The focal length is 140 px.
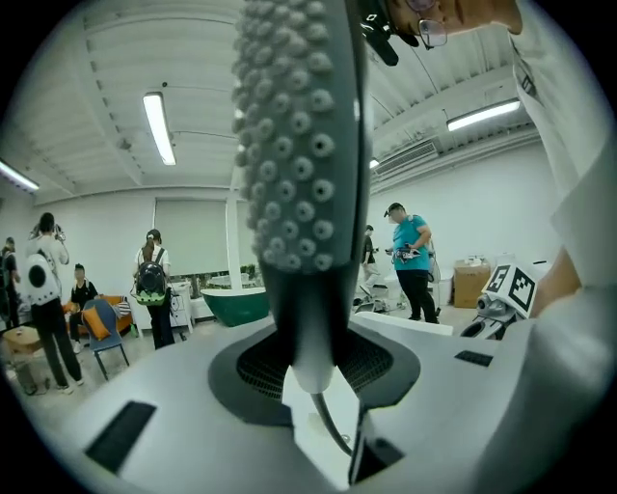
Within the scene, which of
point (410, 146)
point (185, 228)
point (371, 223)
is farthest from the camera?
point (371, 223)

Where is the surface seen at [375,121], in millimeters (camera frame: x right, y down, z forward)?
(893, -1704, 1507)

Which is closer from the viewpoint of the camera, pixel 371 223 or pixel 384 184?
pixel 384 184

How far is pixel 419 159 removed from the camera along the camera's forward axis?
6.978ft

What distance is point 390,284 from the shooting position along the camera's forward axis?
265.5cm

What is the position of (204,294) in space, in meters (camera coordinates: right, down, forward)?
(-1.623, 0.749, 1.912)

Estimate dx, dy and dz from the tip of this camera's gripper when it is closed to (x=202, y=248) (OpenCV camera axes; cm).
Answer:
(-213.6, -1.6, 241.7)

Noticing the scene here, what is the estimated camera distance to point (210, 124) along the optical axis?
1.274m

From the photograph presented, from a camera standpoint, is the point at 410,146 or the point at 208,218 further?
the point at 208,218

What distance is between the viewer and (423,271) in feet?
4.608

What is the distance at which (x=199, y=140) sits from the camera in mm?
1440

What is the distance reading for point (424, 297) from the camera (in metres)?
1.399

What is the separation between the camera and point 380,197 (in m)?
3.489

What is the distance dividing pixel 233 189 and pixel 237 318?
2559 millimetres

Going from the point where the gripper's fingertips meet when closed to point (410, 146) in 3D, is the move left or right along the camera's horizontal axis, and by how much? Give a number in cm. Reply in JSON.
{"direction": "right", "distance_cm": 169.2}

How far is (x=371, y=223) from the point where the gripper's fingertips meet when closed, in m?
4.060

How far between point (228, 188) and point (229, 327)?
108.28 inches

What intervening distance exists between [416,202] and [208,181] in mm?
4407

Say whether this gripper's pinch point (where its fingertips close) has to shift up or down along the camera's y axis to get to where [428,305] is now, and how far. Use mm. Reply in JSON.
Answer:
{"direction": "down", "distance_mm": 645}

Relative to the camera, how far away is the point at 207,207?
2.605 metres

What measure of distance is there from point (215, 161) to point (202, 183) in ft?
1.847

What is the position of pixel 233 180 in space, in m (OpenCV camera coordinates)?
(-1.447, -1.257, 2.460)

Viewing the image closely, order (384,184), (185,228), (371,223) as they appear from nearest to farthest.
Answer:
(185,228) → (384,184) → (371,223)

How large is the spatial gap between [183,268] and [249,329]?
5.717 feet

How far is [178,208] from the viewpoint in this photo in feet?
7.328

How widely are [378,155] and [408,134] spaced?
2.363 feet

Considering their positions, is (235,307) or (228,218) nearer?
(235,307)
